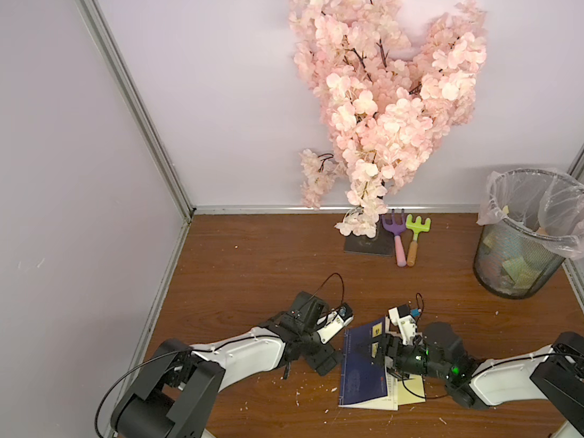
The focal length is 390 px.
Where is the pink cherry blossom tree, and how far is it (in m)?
(376, 111), 0.674 m
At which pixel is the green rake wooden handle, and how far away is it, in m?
(416, 226), 1.184 m
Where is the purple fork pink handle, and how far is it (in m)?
(395, 227), 1.184 m
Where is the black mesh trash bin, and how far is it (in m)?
(532, 221), 1.033 m
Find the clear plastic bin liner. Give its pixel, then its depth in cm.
(551, 208), 95.7 cm
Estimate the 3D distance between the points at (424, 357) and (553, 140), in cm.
73.7
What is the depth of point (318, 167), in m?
1.012
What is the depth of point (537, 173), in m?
0.946
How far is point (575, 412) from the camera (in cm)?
47.5
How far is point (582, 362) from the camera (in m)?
0.530
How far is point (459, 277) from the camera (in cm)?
106.7
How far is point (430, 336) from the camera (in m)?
0.713
